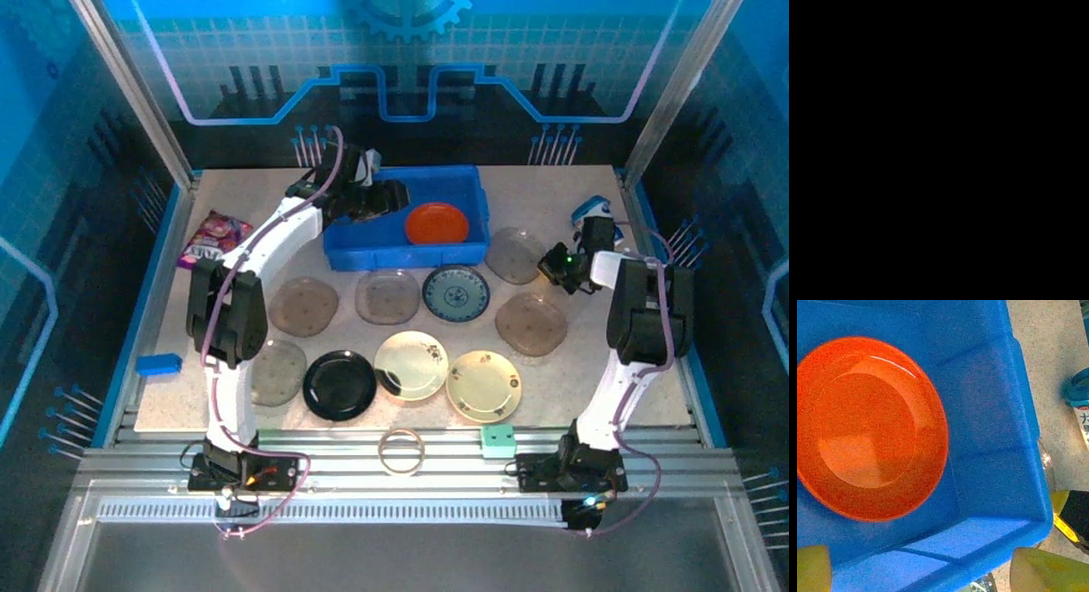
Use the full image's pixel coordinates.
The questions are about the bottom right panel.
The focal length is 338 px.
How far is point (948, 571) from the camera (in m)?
0.21
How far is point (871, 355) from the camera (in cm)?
28.7
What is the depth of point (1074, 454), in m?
0.51
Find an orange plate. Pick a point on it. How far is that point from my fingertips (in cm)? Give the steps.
Where the fingertips would meet: pixel (920, 564), depth ≈ 9.3 cm
Orange plate: pixel (865, 429), depth ≈ 28.2 cm
Ahead = object depth - fingertip depth = 28.2 - 9.3 = 18.9 cm
Right of the fingertips ≈ -4.3 cm
Down from the fingertips ≈ -4.4 cm
Straight-line distance = sqrt(ahead^2 + right^2 + down^2) = sqrt(18.9^2 + (-4.3)^2 + (-4.4)^2) = 19.9 cm
